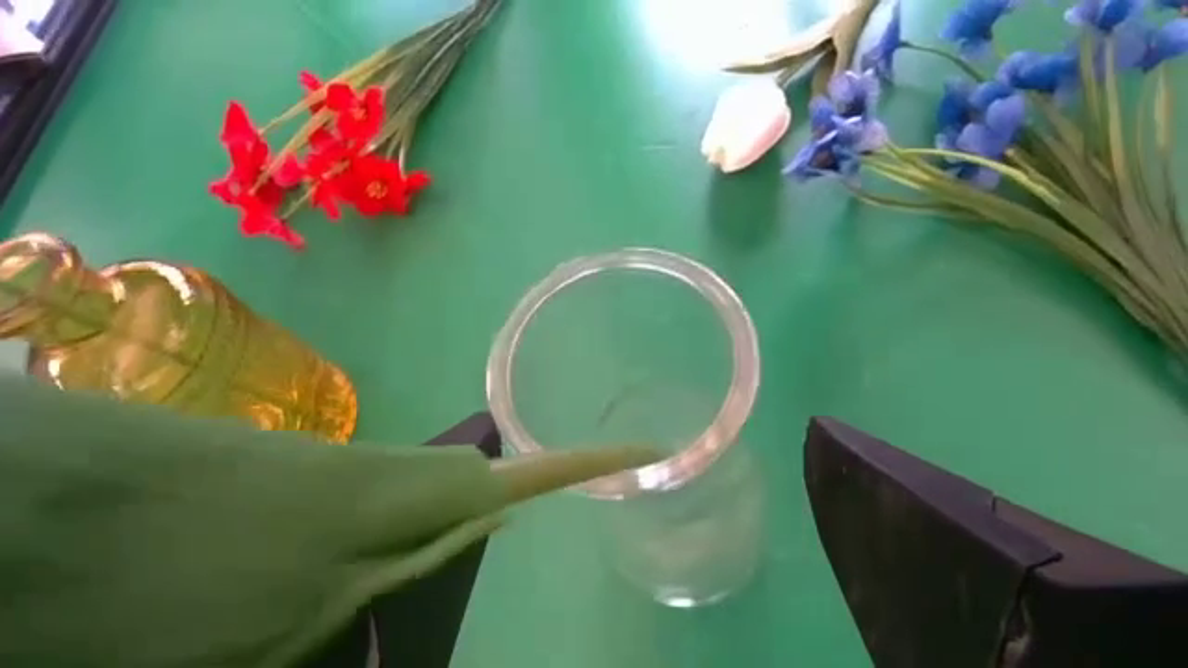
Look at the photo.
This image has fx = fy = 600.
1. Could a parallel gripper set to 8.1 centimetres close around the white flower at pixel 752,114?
Yep
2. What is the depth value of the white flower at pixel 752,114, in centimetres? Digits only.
29.4
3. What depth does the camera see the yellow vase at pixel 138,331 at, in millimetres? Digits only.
192
